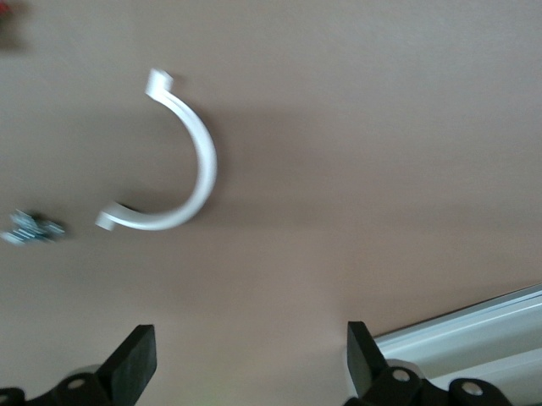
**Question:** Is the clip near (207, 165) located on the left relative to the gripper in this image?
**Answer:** Yes.

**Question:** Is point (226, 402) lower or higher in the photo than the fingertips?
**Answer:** Lower.

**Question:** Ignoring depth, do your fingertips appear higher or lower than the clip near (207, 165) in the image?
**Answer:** Lower.

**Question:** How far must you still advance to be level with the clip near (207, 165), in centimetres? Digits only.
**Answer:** 19.7

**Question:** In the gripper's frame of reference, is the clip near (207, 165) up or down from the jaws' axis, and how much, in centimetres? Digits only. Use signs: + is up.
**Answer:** 9.0

